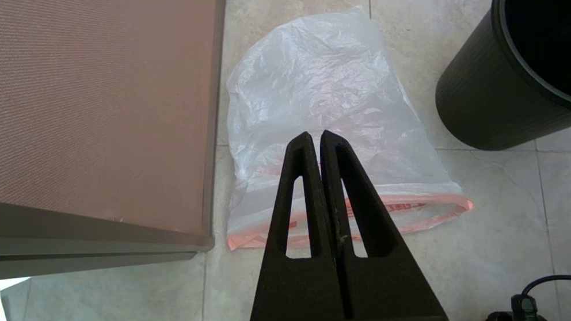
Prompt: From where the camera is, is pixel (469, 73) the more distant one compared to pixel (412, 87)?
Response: No.

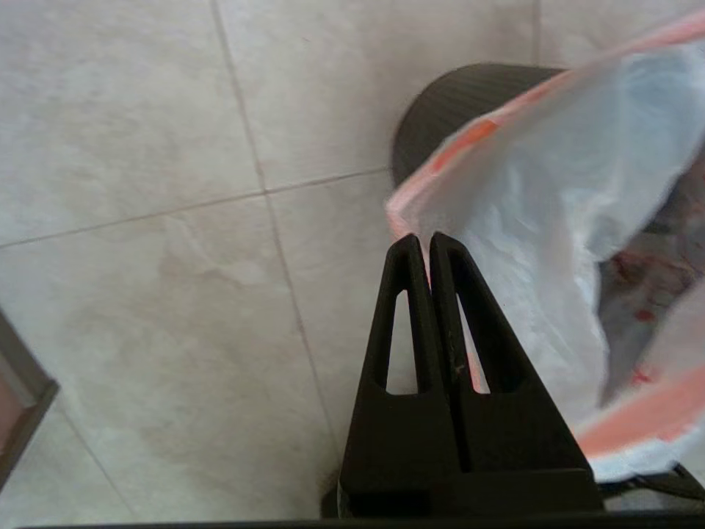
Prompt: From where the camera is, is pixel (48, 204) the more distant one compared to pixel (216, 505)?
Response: No.

